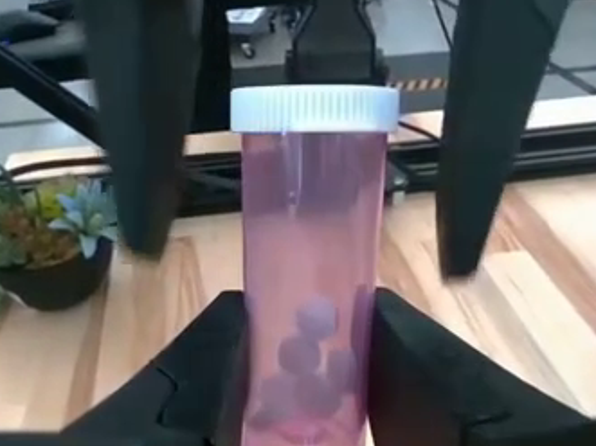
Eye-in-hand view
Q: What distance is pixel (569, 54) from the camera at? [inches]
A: 126.0 inches
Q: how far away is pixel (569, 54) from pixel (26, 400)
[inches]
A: 133.7 inches
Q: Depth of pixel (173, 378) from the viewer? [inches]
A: 2.7 inches
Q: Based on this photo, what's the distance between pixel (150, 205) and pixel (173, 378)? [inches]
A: 1.3 inches
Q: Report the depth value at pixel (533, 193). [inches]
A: 23.3 inches
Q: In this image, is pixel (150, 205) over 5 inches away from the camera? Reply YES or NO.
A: NO
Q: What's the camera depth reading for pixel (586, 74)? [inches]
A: 117.3 inches
